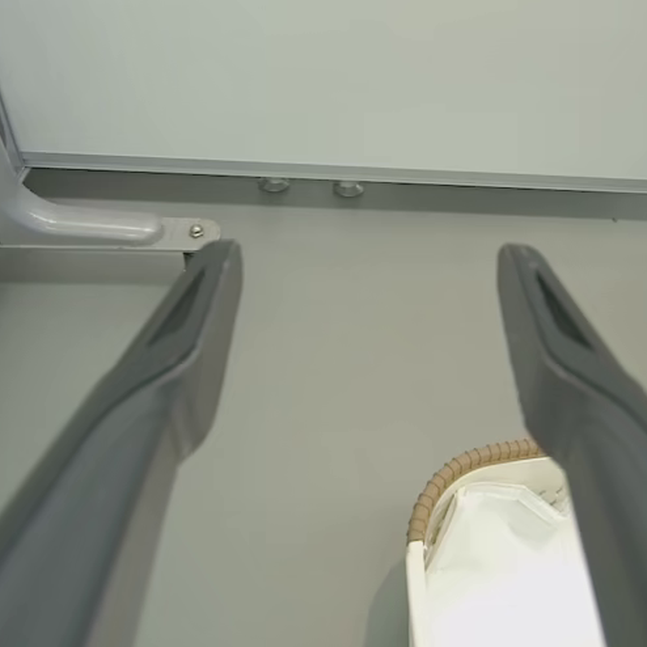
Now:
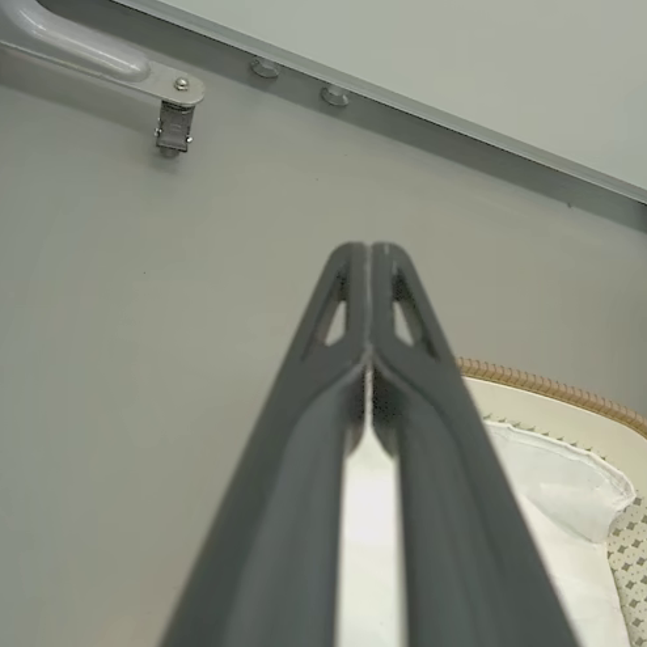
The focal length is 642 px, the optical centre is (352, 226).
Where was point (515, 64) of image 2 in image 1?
[509, 106]
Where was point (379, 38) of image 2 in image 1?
[369, 125]
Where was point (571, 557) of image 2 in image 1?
out of view
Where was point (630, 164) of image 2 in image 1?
out of view
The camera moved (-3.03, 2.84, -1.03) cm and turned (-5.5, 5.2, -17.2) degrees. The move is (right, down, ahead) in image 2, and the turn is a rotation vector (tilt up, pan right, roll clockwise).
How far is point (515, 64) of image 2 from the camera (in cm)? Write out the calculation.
Match in image 1: (509, 106)
Lens distortion: small
With the camera's turn undone = (509, 106) rotated by (5.5, -5.2, 17.2) degrees = (489, 89)
Shift in x = 489 − 515 = -26 px
Pixels from centre = 489 − 352 = 137 px
Depth = (focal length × move right − pixels from centre × move ahead) / shift = (642 × (-3.03) − 137 × (-1.03)) / (-26) = (-1945.26 − (-141.11)) / (-26) = -1804.15 / (-26) = 69.4 cm
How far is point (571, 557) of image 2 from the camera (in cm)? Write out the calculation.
Match in image 1: out of view, so can't triangulate
Estimated depth ≈ 49.1 cm
